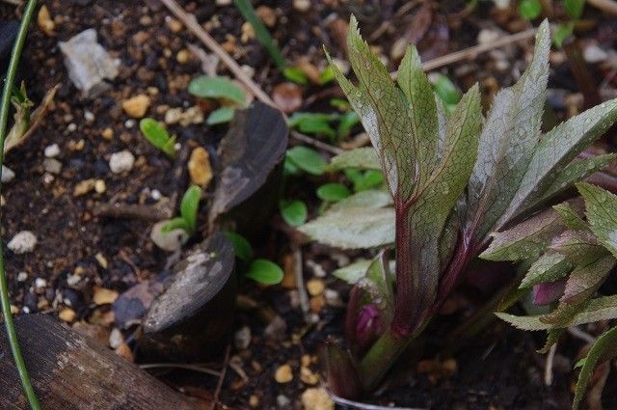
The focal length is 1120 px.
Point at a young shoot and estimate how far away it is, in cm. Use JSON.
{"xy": [186, 212], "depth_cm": 39.7}
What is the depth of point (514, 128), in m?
0.333
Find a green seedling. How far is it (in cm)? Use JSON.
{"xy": [254, 264], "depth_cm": 40.2}
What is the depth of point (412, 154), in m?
0.325
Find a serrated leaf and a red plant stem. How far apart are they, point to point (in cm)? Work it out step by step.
Serrated leaf: at (508, 144), depth ~ 33.4 cm
Red plant stem: at (403, 278), depth ~ 34.3 cm
Difference across the image ~ 5.1 cm
Depth difference = 34.3 - 33.4 = 0.9 cm
Distance = sqrt(difference across the image**2 + depth difference**2) = sqrt(5.1**2 + 0.9**2) = 5.2 cm
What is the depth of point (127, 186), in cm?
41.2
